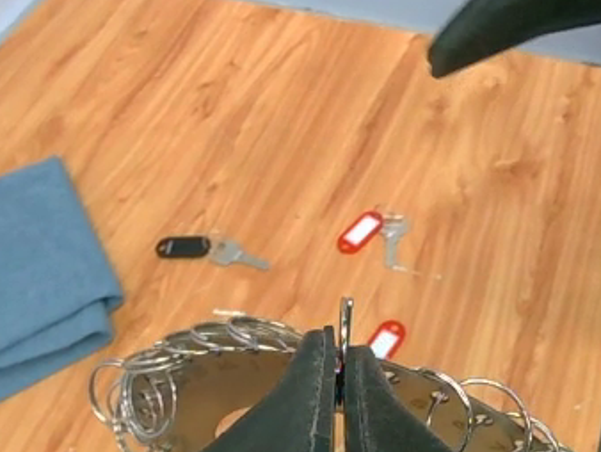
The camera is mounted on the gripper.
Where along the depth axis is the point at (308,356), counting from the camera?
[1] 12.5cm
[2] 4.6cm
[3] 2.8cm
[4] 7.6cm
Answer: 1
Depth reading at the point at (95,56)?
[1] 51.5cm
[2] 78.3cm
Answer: 2
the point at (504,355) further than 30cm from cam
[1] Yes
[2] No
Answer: 1
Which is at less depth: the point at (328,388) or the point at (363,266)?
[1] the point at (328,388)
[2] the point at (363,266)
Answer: 1
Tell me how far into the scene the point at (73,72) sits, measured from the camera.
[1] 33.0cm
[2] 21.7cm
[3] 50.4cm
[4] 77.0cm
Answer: 4
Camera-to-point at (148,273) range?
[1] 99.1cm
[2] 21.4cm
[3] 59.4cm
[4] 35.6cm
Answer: 3
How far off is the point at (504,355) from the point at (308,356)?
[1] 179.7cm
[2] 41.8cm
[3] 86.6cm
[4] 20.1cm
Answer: 2
